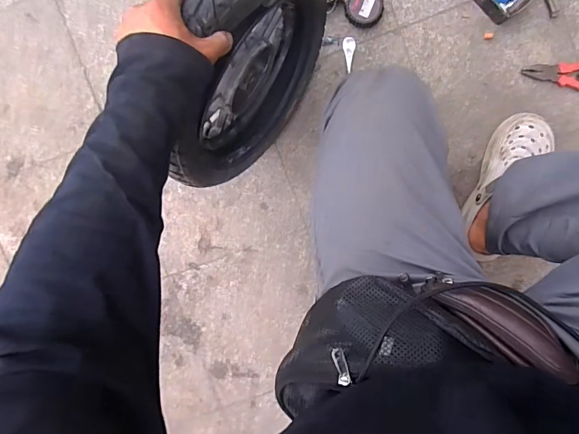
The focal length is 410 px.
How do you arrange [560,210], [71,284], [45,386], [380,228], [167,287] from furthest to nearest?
[167,287] > [560,210] > [380,228] > [71,284] > [45,386]

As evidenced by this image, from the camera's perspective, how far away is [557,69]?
685 millimetres

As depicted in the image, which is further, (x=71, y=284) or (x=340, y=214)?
(x=340, y=214)

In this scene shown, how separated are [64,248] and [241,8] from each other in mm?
308

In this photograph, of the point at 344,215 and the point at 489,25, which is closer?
the point at 344,215

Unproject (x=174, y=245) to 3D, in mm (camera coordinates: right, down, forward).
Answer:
(-225, 55, 858)

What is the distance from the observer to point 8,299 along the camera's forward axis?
329 millimetres

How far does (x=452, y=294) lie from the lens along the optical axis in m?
0.40

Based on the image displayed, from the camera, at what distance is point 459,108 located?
737mm

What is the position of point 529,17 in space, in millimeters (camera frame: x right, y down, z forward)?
(445, -370, 679)

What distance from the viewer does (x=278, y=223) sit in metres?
0.82

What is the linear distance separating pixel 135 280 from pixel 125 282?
1.1cm

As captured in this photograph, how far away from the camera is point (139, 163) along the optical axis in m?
0.38

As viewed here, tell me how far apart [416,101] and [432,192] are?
0.12 metres

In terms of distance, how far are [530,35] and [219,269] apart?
29.91 inches

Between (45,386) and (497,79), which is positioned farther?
(497,79)

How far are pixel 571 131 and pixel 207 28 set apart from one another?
69.5 centimetres

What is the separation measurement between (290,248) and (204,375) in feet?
1.07

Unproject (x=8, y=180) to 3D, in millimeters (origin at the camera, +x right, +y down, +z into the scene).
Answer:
(-556, -79, 886)

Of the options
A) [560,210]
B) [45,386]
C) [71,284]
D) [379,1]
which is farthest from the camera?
[379,1]

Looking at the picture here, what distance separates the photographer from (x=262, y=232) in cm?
83.4

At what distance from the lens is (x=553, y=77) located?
2.272ft

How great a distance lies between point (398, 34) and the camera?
2.388ft
